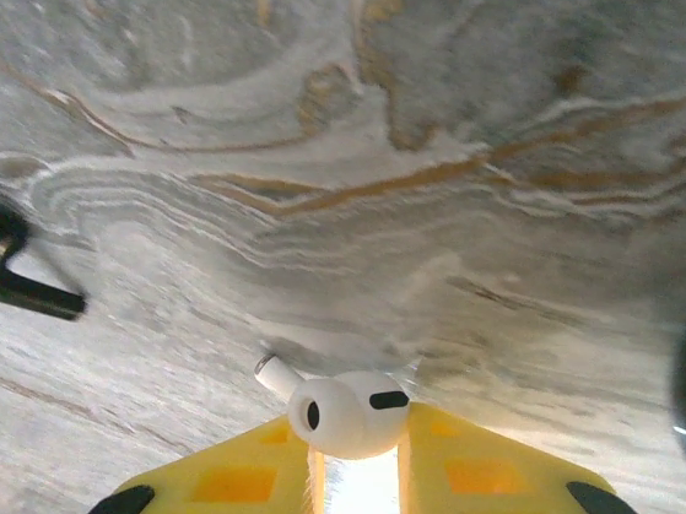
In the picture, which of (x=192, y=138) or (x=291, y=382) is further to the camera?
(x=291, y=382)

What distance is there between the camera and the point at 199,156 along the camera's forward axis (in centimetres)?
7.1

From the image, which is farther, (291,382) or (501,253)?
(291,382)

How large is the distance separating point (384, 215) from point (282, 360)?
4.7 centimetres

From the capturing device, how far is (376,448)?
0.081m

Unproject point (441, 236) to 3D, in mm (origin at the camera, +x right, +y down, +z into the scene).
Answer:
(14, -3, 66)

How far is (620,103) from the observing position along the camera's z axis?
0.047 metres

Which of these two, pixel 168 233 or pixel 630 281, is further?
pixel 168 233

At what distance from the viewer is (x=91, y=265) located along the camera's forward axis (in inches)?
3.99

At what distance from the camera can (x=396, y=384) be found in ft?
0.285

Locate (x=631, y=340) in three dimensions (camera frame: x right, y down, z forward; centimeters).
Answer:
(4.1, 1.2, 6.7)

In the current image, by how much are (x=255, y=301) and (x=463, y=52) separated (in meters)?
0.058

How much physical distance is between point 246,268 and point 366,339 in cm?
2.5

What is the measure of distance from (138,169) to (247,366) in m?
0.050

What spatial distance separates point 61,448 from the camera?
0.681 ft

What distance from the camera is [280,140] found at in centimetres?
6.4

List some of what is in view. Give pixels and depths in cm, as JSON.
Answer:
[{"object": "marble-patterned table", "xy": [476, 141], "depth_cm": 5.5}, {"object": "white earbud", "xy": [344, 415], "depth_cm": 7.8}]

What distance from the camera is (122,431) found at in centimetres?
16.6
